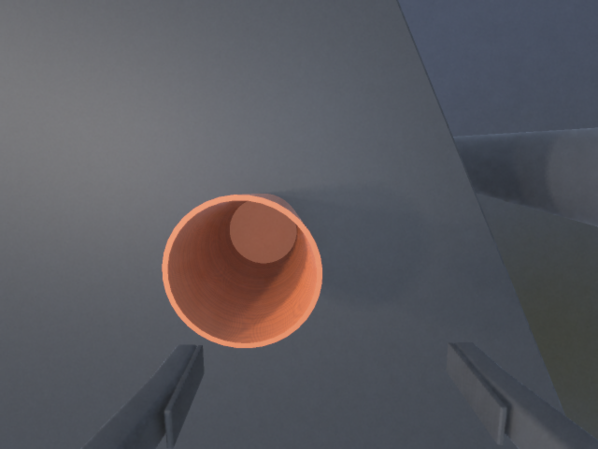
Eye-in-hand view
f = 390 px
Measured from the fingertips, the cup is 17.9 centimetres away.
Reaching the point at 335,78 means the fingers travel 2.1 centimetres right, 12.4 centimetres up and 19.2 centimetres forward.
Of the point at 448,325 and the point at 36,289, the one closer to the gripper's fingertips is the point at 448,325.
